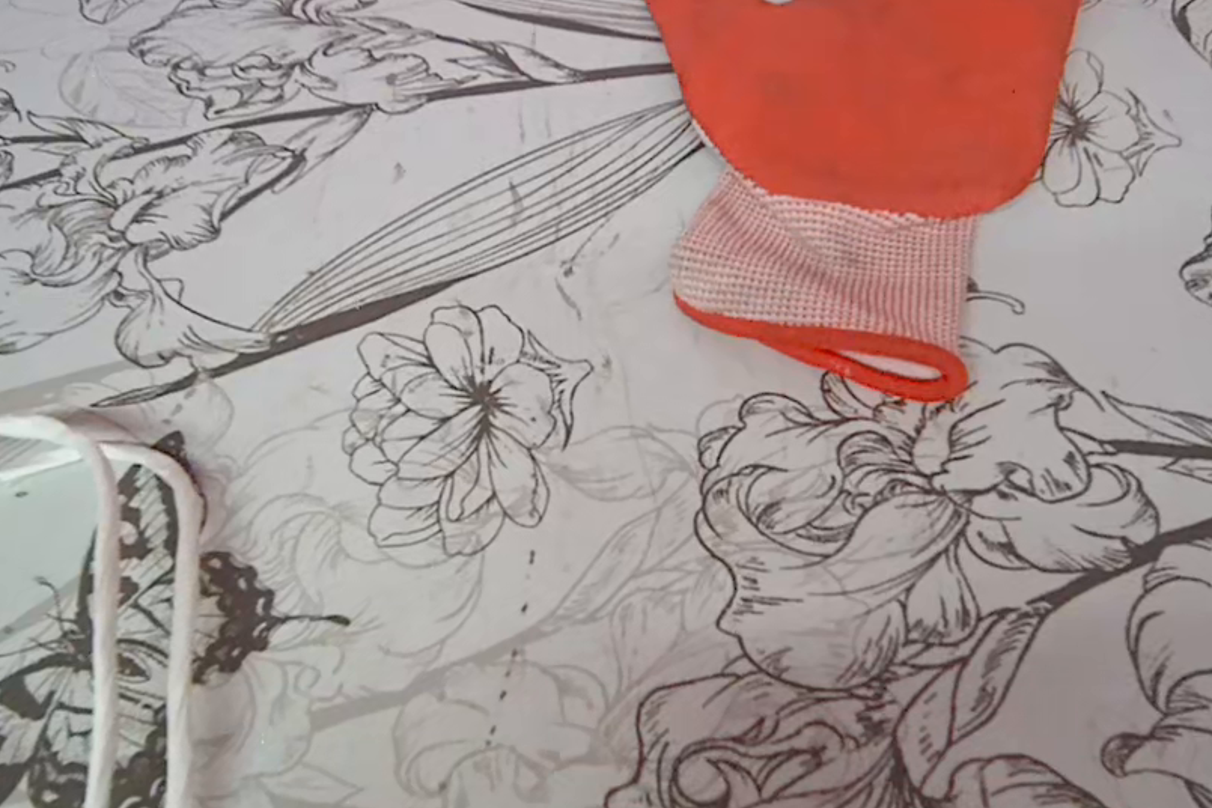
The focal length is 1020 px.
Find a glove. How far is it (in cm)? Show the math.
Position in the image: (870, 97)
Opposite edges: (658, 24), (1048, 128)
Span in the image = √((1048 − 658)² + (128 − 24)²) = 404 px
Real span ≈ 10.9 cm
Distance = focal length × real span / span in the image = 1020 × 10.9 / 404 = 27.5 cm
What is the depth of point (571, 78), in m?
0.299
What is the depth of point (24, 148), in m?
0.294
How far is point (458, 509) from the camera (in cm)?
21.4
